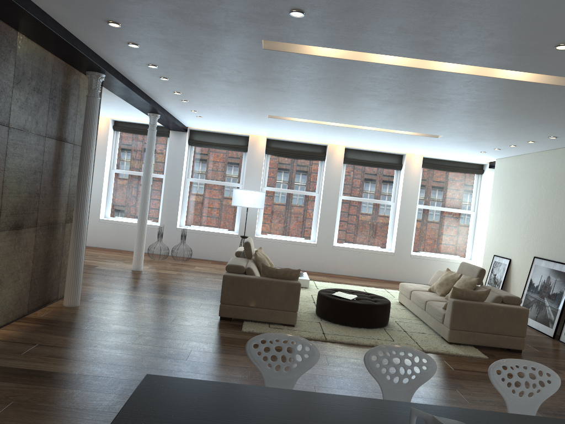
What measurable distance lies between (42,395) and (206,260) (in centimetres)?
782

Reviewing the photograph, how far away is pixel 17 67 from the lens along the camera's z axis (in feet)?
15.4

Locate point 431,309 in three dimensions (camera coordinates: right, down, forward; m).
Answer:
(2.13, 1.39, 7.00)

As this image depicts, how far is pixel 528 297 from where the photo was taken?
27.3 ft

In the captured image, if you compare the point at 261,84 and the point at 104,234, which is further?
the point at 104,234

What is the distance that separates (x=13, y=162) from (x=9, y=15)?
1.40 meters

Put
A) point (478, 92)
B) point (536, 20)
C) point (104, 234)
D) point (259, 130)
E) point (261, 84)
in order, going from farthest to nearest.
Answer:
point (104, 234) > point (259, 130) > point (261, 84) > point (478, 92) > point (536, 20)

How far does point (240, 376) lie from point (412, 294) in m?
4.35

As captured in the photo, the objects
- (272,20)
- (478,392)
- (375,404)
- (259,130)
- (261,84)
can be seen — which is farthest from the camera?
(259,130)

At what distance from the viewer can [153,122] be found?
352 inches

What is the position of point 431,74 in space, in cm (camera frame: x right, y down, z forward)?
(145, -134, 476)

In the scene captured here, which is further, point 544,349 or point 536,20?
point 544,349

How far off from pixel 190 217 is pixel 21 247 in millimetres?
6580

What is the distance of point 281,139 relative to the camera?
11.4 meters

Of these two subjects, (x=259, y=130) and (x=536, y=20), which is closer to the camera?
(x=536, y=20)

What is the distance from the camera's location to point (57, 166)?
578 centimetres

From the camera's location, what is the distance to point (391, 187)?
11.8 meters

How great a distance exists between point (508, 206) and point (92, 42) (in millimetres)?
8094

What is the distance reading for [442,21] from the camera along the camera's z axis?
3.44 meters

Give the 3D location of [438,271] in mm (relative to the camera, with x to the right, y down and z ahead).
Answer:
(2779, 1067, 8725)

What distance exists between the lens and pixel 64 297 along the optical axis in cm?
608

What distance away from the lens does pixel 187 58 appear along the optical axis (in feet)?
17.1

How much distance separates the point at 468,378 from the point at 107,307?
4.33m
